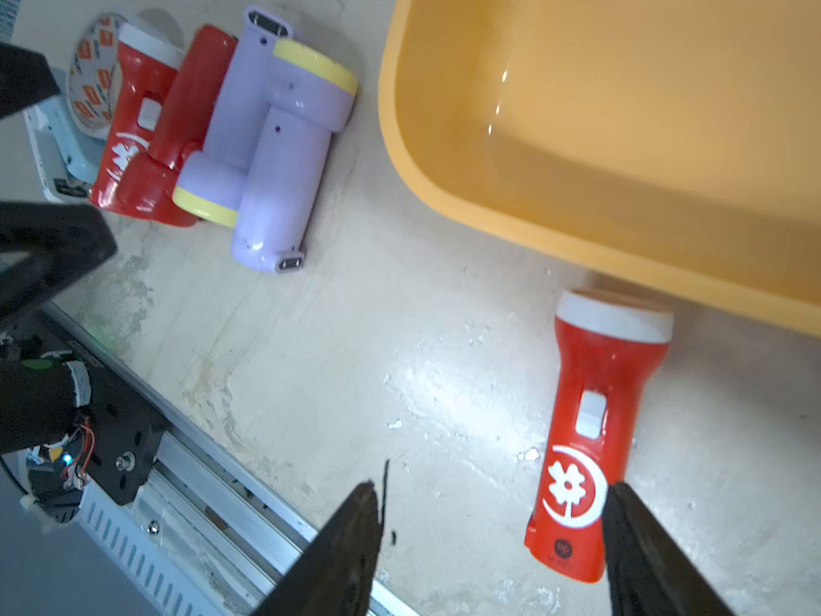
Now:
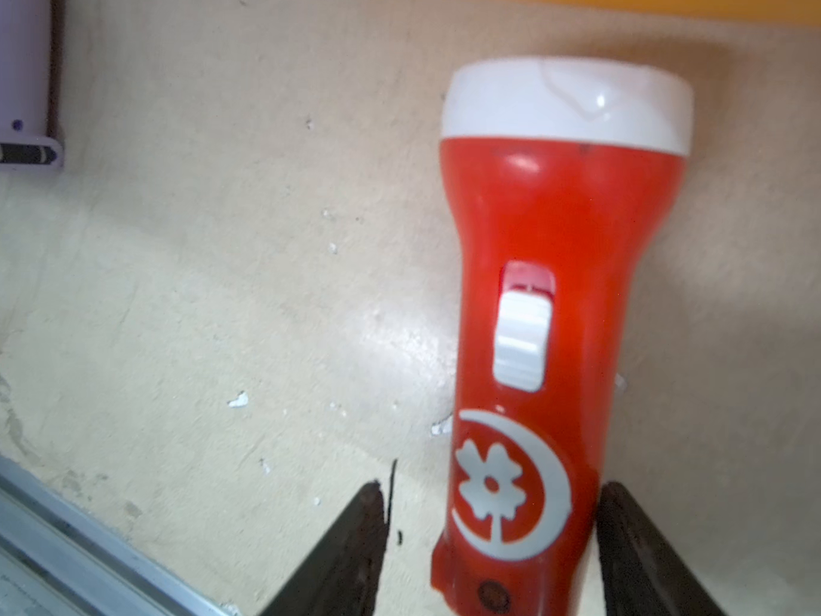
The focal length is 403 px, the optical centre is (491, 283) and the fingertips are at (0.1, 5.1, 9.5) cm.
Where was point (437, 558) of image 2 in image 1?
[530, 527]
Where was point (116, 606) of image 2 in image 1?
[278, 556]
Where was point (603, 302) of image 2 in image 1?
[630, 402]
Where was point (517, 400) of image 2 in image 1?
[585, 443]
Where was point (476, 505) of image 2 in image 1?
[558, 496]
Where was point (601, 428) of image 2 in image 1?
[624, 463]
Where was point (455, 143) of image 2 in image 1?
[563, 322]
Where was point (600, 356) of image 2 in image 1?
[627, 427]
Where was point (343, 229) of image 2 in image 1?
[478, 332]
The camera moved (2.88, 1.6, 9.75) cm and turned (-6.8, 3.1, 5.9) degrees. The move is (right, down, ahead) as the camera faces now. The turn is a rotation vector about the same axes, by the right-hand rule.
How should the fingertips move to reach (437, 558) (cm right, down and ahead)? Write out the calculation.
Match in image 1: (530, 527)
Lens distortion: small, but non-square pixels can throw off triangulation
Estimated depth ≈ 9.9 cm
Right of the camera ≈ -1.3 cm
Down from the camera ≈ 6.3 cm
From the fingertips = (right, down, depth) - fingertips = (-1.3, 6.3, 9.9) - (0.1, 5.1, 9.5) = (-1.4, 1.2, 0.4) cm
Is that point where the fingertips would close? maybe
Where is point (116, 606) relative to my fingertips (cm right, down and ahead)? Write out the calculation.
Match in image 1: (278, 556)
Lens distortion: small
Corrected for the turn = (278, 556) rotated by (6.8, -3.1, -5.9) degrees = (292, 517)
Disparity in x = 292 - 116 = 176 px
Pixels from centre = 292 - 491 = -199 px
Depth = (focal length · move right - pixels from centre · move ahead) / disparity = (403 · 2.88 - (-199) · 9.75) / 176 = (1160.64 - (-1940.25)) / 176 = 3100.89 / 176 = 17.6 cm
Right of the camera ≈ -16.5 cm
Down from the camera ≈ 13.2 cm
From the fingertips = (right, down, depth) - fingertips = (-16.5, 13.2, 17.6) - (0.1, 5.1, 9.5) = (-16.6, 8.1, 8.1) cm
Is that point where the fingertips would close? no
